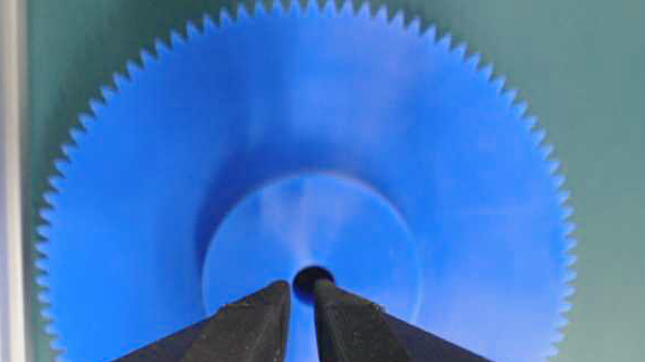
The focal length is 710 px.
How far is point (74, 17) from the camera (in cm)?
20.3
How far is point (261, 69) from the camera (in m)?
0.198
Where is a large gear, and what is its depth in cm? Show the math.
Location: (312, 145)
Edge pixels: (53, 188), (566, 191)
Apparent span = √((566 − 53)² + (191 − 188)²) = 513 px
True span ≈ 15.1 cm
Depth = focal length × true span ÷ apparent span = 710 × 15.1 ÷ 513 = 20.9 cm
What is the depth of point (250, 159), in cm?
20.3
